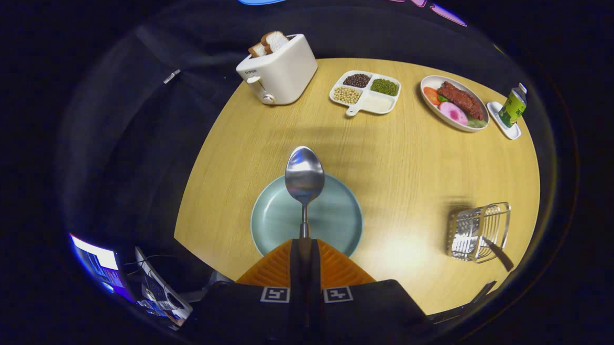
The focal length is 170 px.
[request] Compute the depth of the surface at 351,96 in camera coordinates.
(a) 0.73 m
(b) 1.46 m
(c) 0.18 m
(d) 0.36 m
[reply] d
[request] From where this photo was taken, how far away is the toaster located at 279,69?
(a) 0.08 m
(b) 0.31 m
(c) 0.15 m
[reply] b
[request] What's the distance to the blue-green plate located at 335,221 from the camera position?
(a) 0.28 m
(b) 0.13 m
(c) 0.06 m
(d) 0.03 m
[reply] a
[request] Tell me how far into the scene the spoon located at 304,177 sits, measured from the camera.
(a) 0.10 m
(b) 0.16 m
(c) 0.24 m
[reply] b
[request] I wonder if the surface at 344,235 is further away from the camera than the surface at 180,270.
(a) No
(b) Yes
[reply] a
